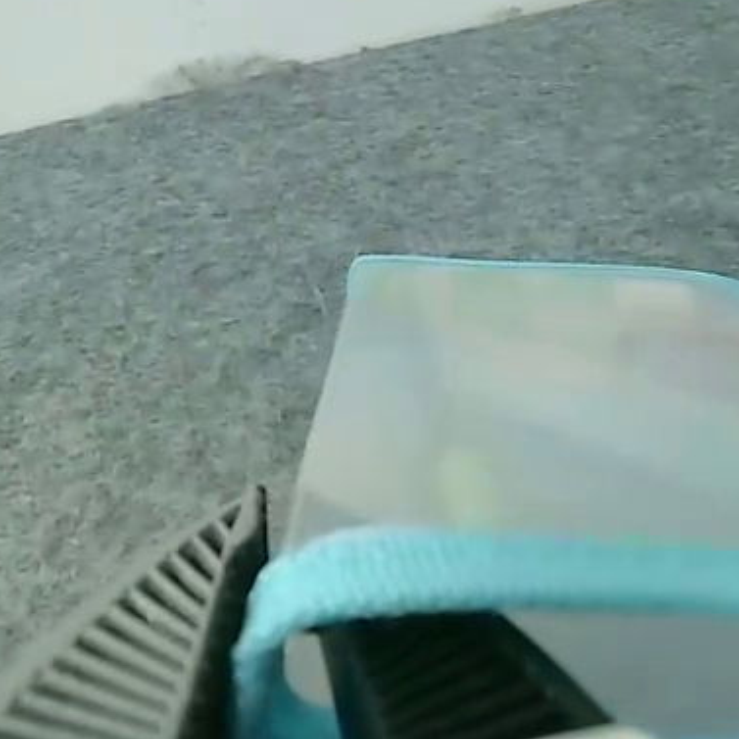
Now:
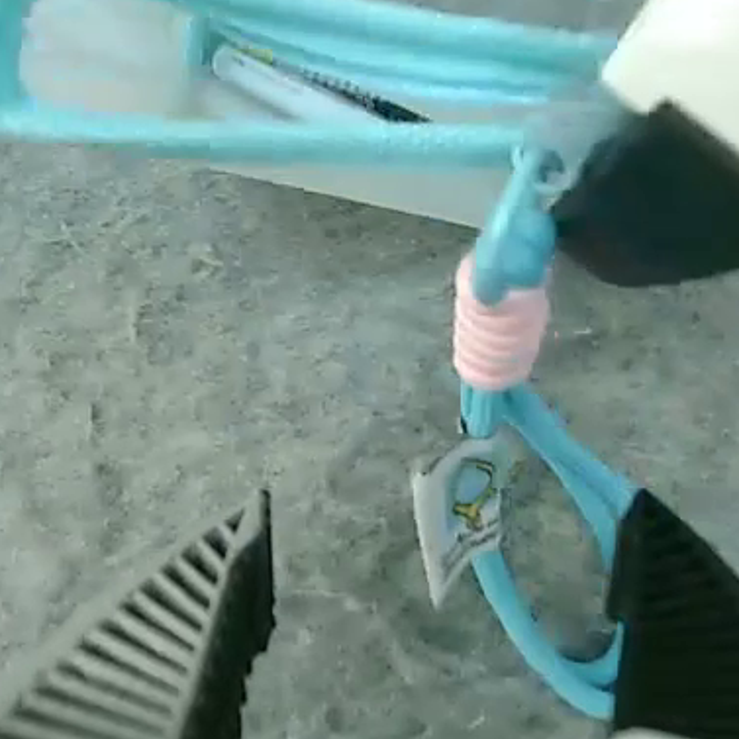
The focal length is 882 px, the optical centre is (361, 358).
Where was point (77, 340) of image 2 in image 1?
[309, 399]
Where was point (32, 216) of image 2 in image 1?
[286, 276]
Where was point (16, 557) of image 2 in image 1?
hidden
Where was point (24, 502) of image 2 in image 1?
hidden
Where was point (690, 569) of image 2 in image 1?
on the gripper
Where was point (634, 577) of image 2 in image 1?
on the gripper
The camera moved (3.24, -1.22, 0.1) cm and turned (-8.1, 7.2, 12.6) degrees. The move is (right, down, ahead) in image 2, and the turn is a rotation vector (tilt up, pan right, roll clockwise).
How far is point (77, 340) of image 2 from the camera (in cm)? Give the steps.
Same point in image 1: (309, 399)
Lens distortion: small
Corrected for the turn = (309, 399) rotated by (8.1, -7.2, -12.6) degrees = (193, 297)
Disparity in x = 193 − 77 = 116 px
Pixels from centre = 193 − 361 = -168 px
Depth = (focal length × move right − pixels from centre × move ahead) ÷ disparity = (882 × 3.24 − (-168) × 0.1) ÷ 116 = (2857.68 − (-16.8)) ÷ 116 = 2874.48 ÷ 116 = 24.8 cm
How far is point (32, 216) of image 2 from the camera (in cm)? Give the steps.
Same point in image 1: (286, 276)
Lens distortion: small
Corrected for the turn = (286, 276) rotated by (8.1, -7.2, -12.6) degrees = (139, 177)
Disparity in x = 139 − 32 = 107 px
Pixels from centre = 139 − 361 = -222 px
Depth = (focal length × move right − pixels from centre × move ahead) ÷ disparity = (882 × 3.24 − (-222) × 0.1) ÷ 107 = (2857.68 − (-22.2)) ÷ 107 = 2879.88 ÷ 107 = 26.9 cm
